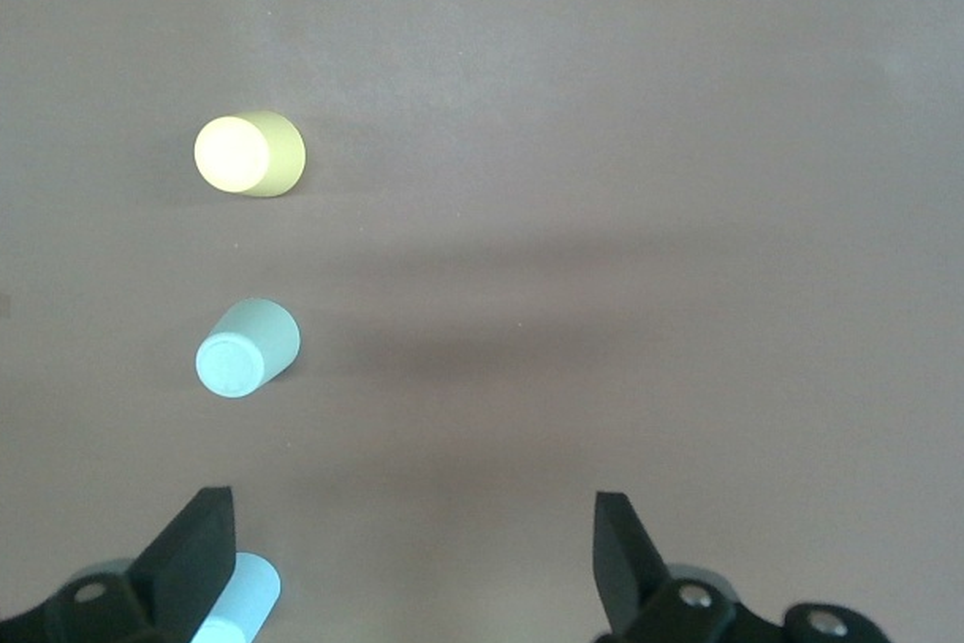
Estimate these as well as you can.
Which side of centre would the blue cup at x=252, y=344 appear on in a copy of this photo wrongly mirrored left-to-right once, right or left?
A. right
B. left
A.

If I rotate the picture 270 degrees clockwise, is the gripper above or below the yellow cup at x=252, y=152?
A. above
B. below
A.

